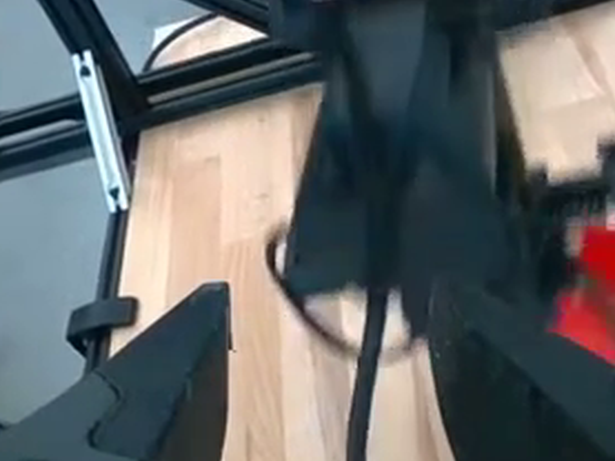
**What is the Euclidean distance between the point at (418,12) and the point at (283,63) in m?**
0.513 m

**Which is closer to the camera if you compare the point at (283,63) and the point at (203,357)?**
The point at (203,357), I think.

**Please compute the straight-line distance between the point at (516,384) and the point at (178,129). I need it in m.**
The distance is about 0.668 m.

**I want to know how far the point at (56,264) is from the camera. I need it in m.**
1.871 m from the camera.

